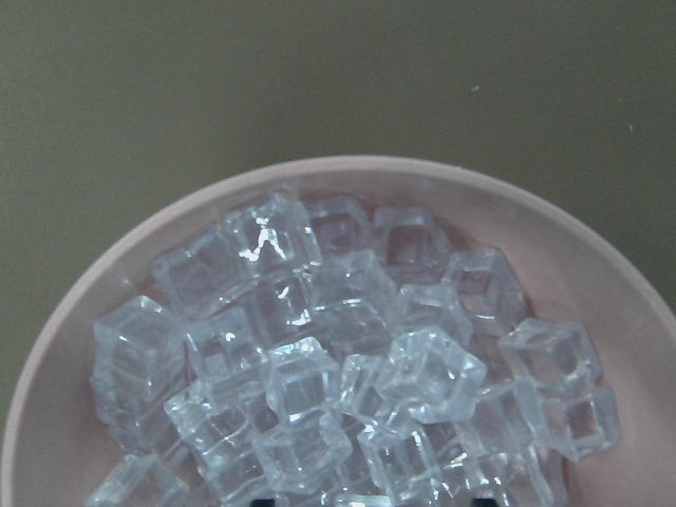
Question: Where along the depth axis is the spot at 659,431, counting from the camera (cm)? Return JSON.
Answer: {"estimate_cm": 15.5}

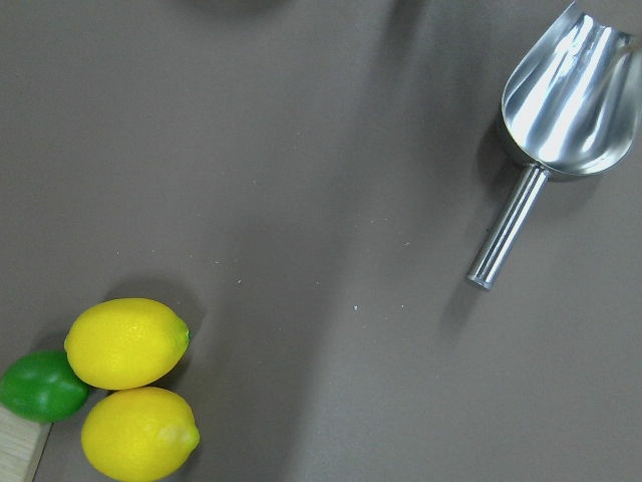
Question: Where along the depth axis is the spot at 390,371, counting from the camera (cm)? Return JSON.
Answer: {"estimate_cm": 37.0}

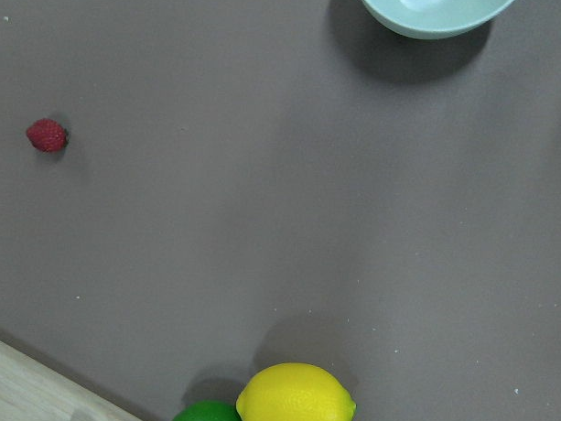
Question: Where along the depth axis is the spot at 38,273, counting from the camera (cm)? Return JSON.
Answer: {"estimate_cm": 41.2}

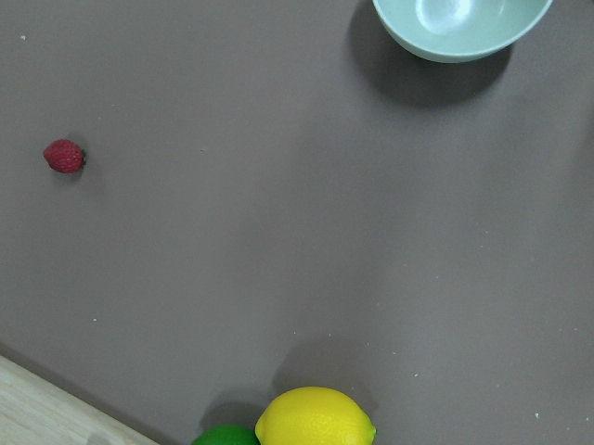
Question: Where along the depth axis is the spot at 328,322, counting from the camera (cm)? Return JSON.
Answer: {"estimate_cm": 37.1}

